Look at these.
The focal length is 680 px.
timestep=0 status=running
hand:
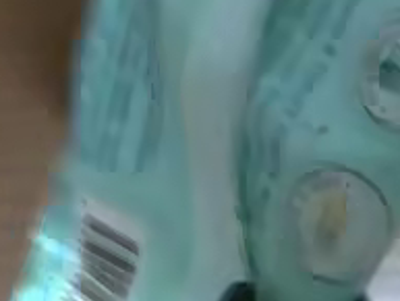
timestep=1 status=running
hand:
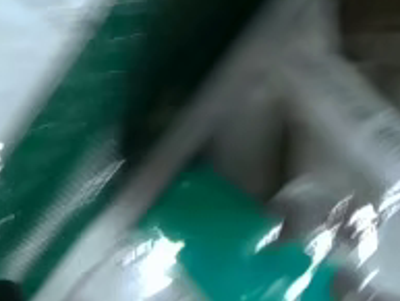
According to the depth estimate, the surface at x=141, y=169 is 10.8 centimeters from the camera.
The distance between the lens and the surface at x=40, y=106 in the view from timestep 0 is 13.7 centimeters.
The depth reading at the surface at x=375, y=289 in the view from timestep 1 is 10.3 centimeters.
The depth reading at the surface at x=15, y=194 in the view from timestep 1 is 12.0 centimeters.
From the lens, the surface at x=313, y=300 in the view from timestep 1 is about 10.7 centimeters away.
